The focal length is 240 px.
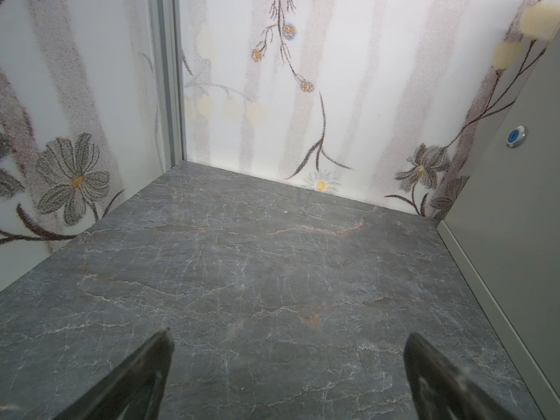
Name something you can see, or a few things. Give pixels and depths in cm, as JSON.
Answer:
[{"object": "floor", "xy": [270, 254], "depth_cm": 30.4}]

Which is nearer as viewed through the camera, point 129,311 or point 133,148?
point 129,311

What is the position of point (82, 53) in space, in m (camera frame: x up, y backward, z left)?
(0.177, -0.288, 0.240)

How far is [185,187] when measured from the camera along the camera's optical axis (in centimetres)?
40.0

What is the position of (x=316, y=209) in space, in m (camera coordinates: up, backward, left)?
(0.001, -0.411, -0.066)

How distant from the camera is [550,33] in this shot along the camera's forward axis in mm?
342

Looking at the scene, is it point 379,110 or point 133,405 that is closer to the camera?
point 133,405

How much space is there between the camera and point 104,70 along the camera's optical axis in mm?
320

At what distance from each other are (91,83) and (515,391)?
56.4 centimetres

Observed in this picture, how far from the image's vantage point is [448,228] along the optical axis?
0.395m

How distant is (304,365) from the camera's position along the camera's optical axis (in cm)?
20.3

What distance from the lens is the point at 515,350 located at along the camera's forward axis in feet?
0.771

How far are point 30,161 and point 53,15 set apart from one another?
0.146 meters

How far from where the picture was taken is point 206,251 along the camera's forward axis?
29.1cm

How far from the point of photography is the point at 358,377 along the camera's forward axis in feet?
0.663

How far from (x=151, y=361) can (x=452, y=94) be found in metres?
0.523

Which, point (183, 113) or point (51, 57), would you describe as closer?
point (51, 57)

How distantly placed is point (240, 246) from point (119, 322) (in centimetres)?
14.0
